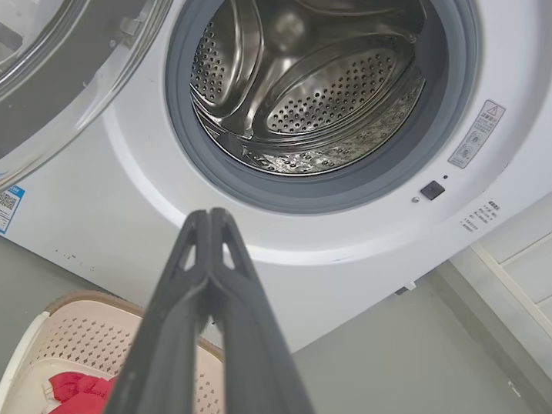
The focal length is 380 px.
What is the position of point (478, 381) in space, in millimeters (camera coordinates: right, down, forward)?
(707, 615, 1442)

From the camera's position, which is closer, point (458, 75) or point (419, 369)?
point (458, 75)

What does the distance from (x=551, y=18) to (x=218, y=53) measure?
54.5cm

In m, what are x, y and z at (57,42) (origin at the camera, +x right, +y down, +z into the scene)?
(-0.157, -0.120, 0.249)

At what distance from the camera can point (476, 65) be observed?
431mm

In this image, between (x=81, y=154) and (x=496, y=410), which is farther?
(x=496, y=410)

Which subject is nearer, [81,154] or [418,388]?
[81,154]

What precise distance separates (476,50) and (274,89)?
0.462 m

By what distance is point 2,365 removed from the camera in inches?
17.95

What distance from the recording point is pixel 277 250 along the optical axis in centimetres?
57.3

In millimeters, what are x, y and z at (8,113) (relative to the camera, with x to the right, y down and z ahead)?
(-196, -69, 248)

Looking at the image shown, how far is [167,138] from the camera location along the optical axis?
0.470m

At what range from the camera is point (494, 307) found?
193.7cm

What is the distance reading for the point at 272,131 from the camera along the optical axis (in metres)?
0.876

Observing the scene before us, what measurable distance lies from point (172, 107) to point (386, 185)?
0.294 meters

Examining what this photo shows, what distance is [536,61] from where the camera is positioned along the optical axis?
42.4cm

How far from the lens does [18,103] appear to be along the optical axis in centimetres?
25.0

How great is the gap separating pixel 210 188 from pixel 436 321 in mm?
1317

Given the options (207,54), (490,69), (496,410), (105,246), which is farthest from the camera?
(496,410)

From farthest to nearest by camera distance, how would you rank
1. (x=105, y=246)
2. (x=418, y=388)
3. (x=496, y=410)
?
(x=496, y=410) → (x=418, y=388) → (x=105, y=246)

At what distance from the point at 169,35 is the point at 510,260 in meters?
1.976

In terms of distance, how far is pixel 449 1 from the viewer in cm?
38.6

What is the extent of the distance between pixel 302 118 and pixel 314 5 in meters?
0.224
